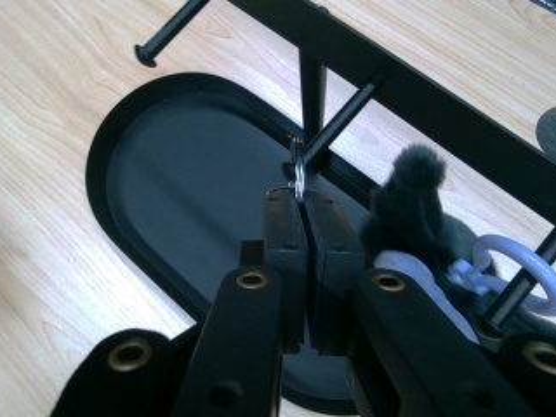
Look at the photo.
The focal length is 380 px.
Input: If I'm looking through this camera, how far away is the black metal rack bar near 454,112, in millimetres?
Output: About 107 millimetres.
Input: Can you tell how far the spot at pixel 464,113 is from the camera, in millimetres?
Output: About 105 millimetres.
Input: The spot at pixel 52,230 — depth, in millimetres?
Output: About 307 millimetres.
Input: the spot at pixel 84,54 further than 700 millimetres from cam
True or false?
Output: False.
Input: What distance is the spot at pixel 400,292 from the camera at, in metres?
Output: About 0.070 metres.
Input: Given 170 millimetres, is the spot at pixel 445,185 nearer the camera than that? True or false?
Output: False.
